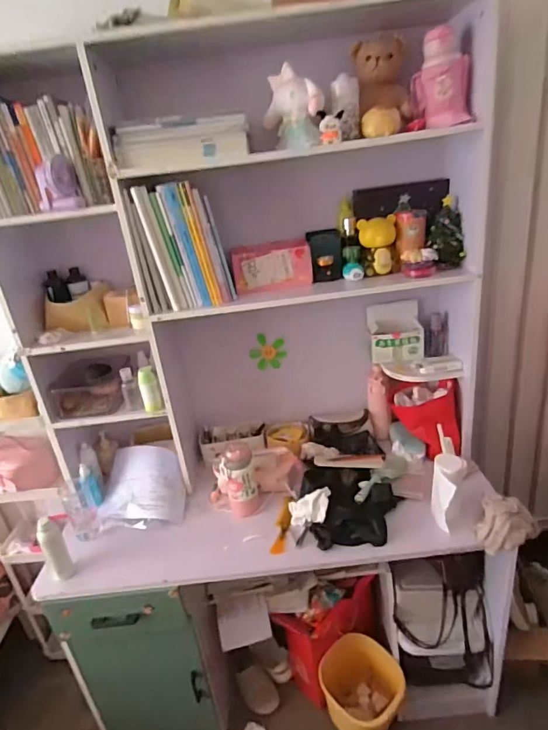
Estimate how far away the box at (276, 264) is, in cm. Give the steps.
Edges: (232, 272), (311, 260)
Physical size ≈ 21.6 cm
Size in the image = √((311 − 232)² + (272 − 260)²) = 80 px
Focal length ≈ 450 px
Depth = focal length × physical size / size in the image = 450 × 21.6 / 80 = 121.5 cm
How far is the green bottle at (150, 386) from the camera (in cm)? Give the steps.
Edges: (144, 366), (155, 412)
Physical size ≈ 13.0 cm
Size in the image = √((155 − 144)² + (412 − 366)²) = 47 px
Depth = focal length × physical size / size in the image = 450 × 13.0 / 47 = 124.5 cm
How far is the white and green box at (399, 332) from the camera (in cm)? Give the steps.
Edges: (395, 301), (395, 363)
Physical size ≈ 17.9 cm
Size in the image = 363 − 301 = 62 px
Depth = focal length × physical size / size in the image = 450 × 17.9 / 62 = 129.9 cm
